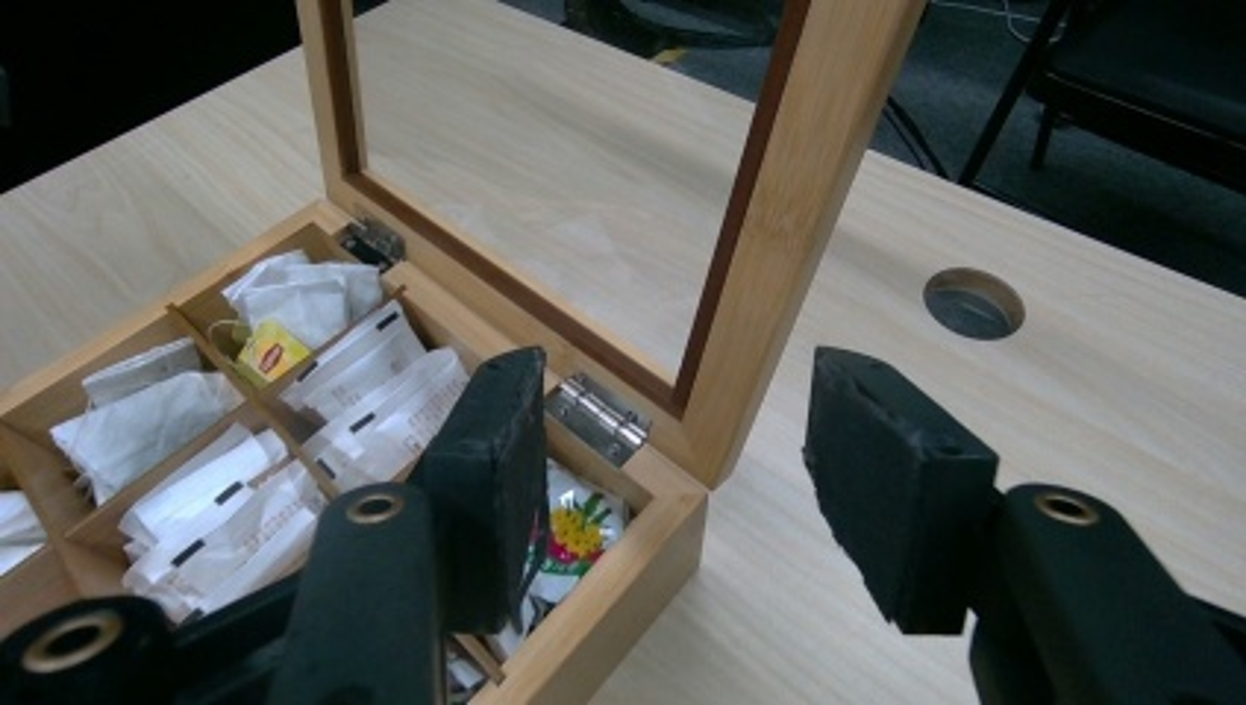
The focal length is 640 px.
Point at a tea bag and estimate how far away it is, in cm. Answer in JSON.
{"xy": [121, 436], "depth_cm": 22.6}
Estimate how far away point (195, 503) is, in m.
0.222
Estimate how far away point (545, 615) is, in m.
0.187
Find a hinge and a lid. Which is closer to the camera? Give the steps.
Hinge: at (589, 409), depth ≈ 22.3 cm
Lid: at (841, 42), depth ≈ 12.3 cm
Depths: 12.3 < 22.3
Closer to the camera: lid
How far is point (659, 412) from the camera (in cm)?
20.5
